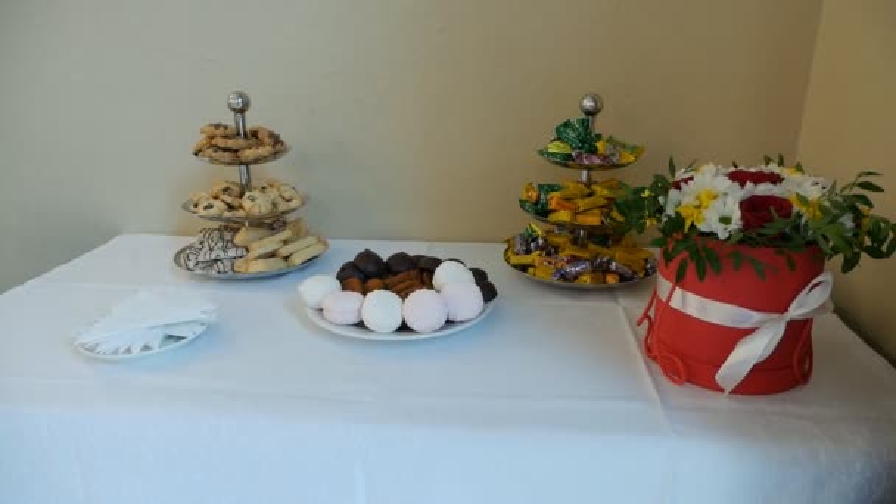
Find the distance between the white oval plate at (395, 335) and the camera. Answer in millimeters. About 1283 mm.
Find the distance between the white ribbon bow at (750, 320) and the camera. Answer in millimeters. About 1141 mm.
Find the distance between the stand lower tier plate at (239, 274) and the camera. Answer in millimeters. About 1495 mm.
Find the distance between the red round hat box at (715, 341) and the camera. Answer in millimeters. About 1171 mm.
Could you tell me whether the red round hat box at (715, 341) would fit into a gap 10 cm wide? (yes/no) No.
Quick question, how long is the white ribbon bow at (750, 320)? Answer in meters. About 0.202 m.
